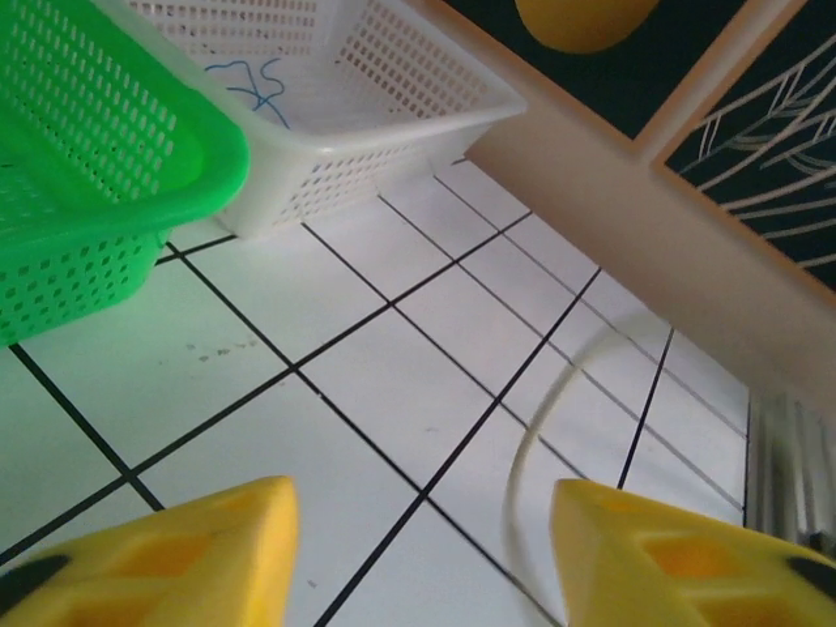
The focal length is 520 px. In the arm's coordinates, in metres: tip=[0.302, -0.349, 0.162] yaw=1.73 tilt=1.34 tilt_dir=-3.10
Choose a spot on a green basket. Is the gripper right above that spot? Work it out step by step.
Green basket: at (118, 156)
Spot straight below the gripper: below the picture
Error right in the picture ~ -0.133 m
Error up in the picture ~ 0.216 m
Picture right, in the arm's axes = (cos(yaw), sin(yaw)) = (cos(1.73), sin(1.73)) = (-0.159, 0.987)
Picture up, in the arm's axes = (-sin(yaw), cos(yaw)) = (-0.987, -0.159)
Move = error right * picture right + error up * picture up = -0.133 * (-0.159, 0.987) + 0.216 * (-0.987, -0.159) = (-0.192, -0.166) m
Target = tip + move = (0.302, -0.349) + (-0.192, -0.166) = (0.110, -0.515) m
Distance to move = sqrt((-0.192)**2 + (-0.166)**2) = 0.254 m
Lined up (within 0.02 m)? 0.254 >= 0.02, so no
